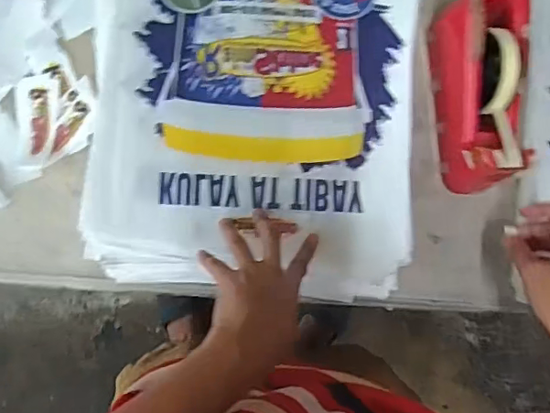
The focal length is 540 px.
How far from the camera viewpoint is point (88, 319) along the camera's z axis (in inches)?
53.91

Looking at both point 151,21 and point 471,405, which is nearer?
point 151,21

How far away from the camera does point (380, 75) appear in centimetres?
59.8

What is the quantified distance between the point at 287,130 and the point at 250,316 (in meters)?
0.223

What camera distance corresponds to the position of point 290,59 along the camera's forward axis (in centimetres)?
58.9

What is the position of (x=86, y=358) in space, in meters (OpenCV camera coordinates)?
(-0.483, 0.386, 1.344)

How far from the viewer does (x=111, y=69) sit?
0.573m

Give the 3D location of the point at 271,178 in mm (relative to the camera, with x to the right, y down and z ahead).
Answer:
(-6, -31, 581)

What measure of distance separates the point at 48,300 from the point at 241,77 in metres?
1.043

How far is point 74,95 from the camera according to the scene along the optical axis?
614 mm

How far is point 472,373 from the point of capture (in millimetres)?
1430

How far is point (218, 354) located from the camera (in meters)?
0.414

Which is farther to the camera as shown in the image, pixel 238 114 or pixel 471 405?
pixel 471 405

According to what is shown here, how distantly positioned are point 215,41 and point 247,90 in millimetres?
65

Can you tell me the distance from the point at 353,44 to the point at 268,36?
0.311ft

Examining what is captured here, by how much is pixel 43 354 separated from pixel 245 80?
1087 mm

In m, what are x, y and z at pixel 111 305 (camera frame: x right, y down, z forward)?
(-0.431, 0.257, 1.381)

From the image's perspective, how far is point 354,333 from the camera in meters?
1.361

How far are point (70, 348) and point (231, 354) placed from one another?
1.089 metres

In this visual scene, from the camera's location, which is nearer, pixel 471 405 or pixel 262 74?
pixel 262 74

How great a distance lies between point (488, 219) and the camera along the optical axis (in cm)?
63.8
